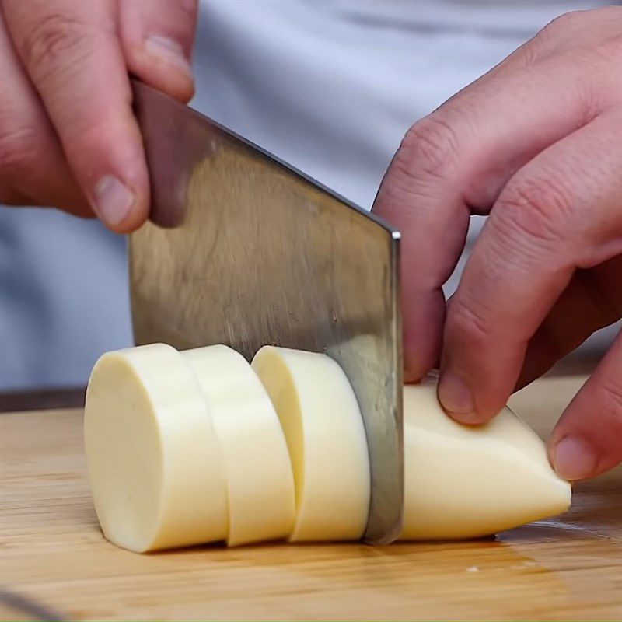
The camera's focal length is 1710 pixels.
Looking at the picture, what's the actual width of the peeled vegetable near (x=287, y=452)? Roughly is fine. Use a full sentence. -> For the peeled vegetable near (x=287, y=452), the width is 5 centimetres.
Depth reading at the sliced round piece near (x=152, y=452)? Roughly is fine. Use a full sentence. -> The sliced round piece near (x=152, y=452) is at a depth of 45 centimetres.
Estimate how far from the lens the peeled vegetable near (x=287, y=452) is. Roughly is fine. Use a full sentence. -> The distance between the camera and the peeled vegetable near (x=287, y=452) comes out to 45 centimetres.
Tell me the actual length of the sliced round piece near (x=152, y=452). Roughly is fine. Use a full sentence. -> Physically, the sliced round piece near (x=152, y=452) is about 5 centimetres in length.
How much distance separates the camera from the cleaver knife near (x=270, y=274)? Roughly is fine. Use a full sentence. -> The estimated depth of the cleaver knife near (x=270, y=274) from the camera is 49 centimetres.
